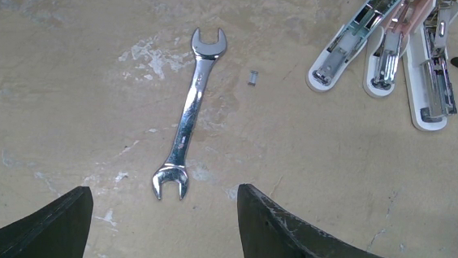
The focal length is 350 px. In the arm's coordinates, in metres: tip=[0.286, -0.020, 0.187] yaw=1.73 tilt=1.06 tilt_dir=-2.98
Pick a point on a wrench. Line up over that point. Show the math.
Wrench: at (171, 172)
Where the gripper would land: (172, 203)
Gap right in the image ≈ 0.000 m
Gap up in the image ≈ 0.028 m
Image right, in the arm's axes = (cos(yaw), sin(yaw)) = (cos(1.73), sin(1.73)) = (-0.159, 0.987)
Image up, in the arm's axes = (-sin(yaw), cos(yaw)) = (-0.987, -0.159)
Move = gap right × image right + gap up × image up = 0.000 × (-0.159, 0.987) + 0.028 × (-0.987, -0.159) = (-0.028, -0.004) m
Goal = tip + move = (0.286, -0.020) + (-0.028, -0.004) = (0.258, -0.024) m
Length of the move = √((-0.028)² + (-0.004)²) = 0.028 m
Lined up already (within 0.02 m)? 0.028 ≥ 0.02, so no
